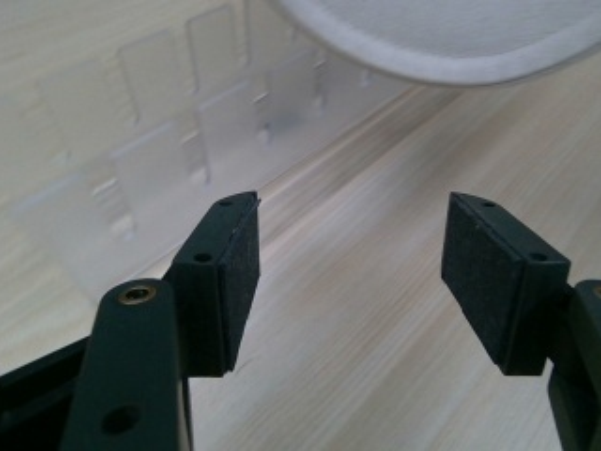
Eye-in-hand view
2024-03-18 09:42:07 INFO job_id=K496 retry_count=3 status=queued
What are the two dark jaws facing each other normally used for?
They're normally used to close on an object from both sides so it can be gripped and picked up.

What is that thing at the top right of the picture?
It's a pale grey-white object with a smooth, curved rim, only partly in view.

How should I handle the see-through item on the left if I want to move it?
Hold it gently by its edges, as clear, thin-looking material like that could bend or crack if squeezed hard.

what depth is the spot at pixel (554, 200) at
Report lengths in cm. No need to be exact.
Approximately 22 centimeters

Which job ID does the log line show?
The log line shows job ID K496.

